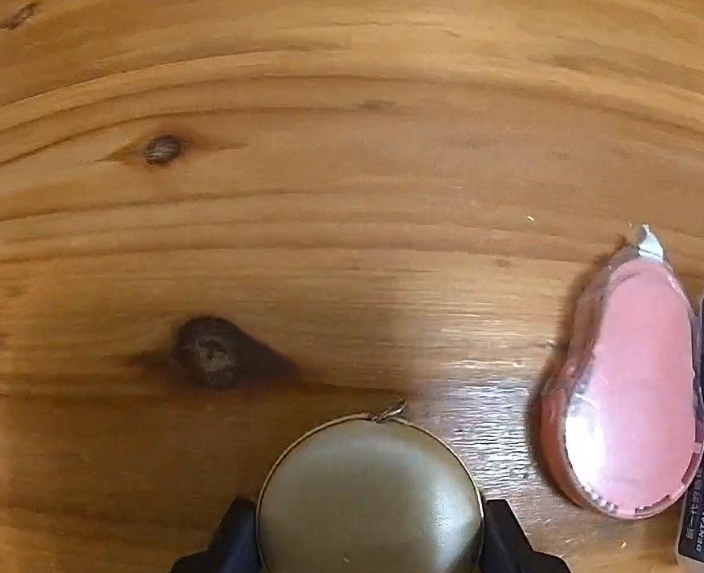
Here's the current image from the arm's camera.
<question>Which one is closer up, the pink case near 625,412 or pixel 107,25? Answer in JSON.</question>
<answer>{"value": "pink case near 625,412"}</answer>
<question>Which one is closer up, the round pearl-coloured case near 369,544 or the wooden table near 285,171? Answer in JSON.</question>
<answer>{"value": "round pearl-coloured case"}</answer>
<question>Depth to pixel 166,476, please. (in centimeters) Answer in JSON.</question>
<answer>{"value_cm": 10.6}</answer>
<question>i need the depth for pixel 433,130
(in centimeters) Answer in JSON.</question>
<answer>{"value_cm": 12.9}</answer>
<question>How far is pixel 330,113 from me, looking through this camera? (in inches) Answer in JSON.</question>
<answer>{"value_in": 5.2}</answer>
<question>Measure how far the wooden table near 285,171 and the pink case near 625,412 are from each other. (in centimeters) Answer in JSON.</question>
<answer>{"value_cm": 10.1}</answer>
